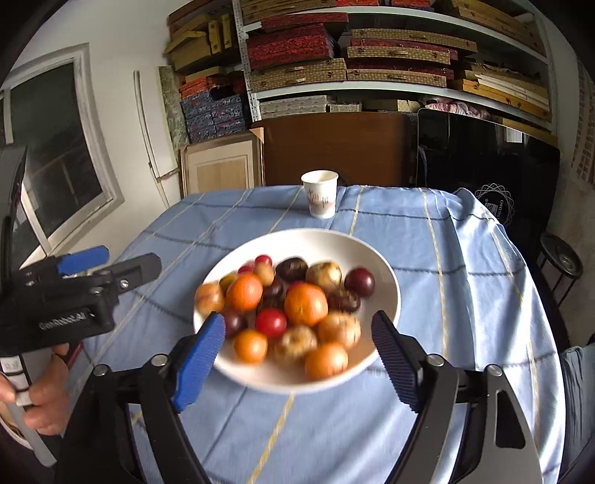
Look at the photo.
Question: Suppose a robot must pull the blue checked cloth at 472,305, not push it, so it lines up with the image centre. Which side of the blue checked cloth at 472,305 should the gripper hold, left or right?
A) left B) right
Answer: A

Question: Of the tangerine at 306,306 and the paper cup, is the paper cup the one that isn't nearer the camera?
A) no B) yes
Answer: B

